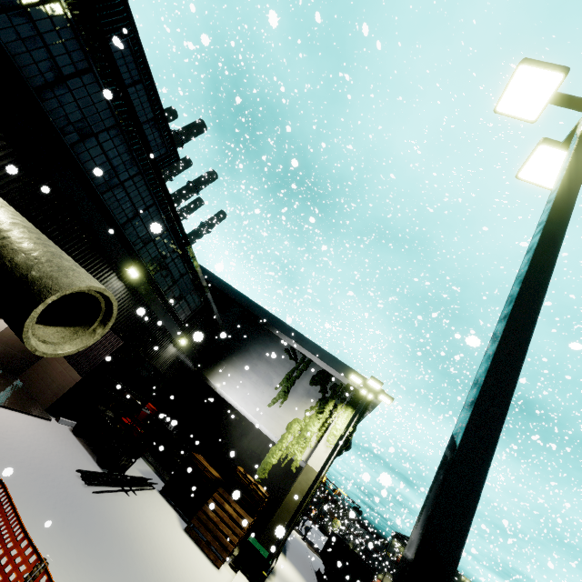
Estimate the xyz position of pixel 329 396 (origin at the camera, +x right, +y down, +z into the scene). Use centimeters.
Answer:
(235, 645, 1772)

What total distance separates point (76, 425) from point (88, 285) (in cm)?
1087

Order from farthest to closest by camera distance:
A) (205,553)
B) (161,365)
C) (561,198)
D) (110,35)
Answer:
(161,365)
(205,553)
(110,35)
(561,198)

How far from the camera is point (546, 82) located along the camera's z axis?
4258 mm

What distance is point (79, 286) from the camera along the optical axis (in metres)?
3.50

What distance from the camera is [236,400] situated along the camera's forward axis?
698 inches

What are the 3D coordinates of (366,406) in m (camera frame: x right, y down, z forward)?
(4.63, 7.16, 17.97)

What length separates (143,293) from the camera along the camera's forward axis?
11562 millimetres

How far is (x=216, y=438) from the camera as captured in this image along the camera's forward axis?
20141 millimetres

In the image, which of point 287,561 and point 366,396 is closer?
point 366,396

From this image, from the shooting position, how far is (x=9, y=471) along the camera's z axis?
539cm

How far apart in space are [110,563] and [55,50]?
37.5 feet

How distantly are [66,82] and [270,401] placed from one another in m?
16.4

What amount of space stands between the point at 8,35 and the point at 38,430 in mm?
10370

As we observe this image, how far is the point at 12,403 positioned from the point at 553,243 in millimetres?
13569

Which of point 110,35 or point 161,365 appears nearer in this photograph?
point 110,35

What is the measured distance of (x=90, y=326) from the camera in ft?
13.4

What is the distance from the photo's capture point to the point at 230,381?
18359mm

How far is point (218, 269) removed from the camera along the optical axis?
5547mm

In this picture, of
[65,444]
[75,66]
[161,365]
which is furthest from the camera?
[161,365]

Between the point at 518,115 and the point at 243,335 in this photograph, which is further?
the point at 243,335

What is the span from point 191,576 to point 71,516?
177 inches

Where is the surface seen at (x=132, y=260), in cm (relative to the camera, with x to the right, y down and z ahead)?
(-564, -108, 1035)
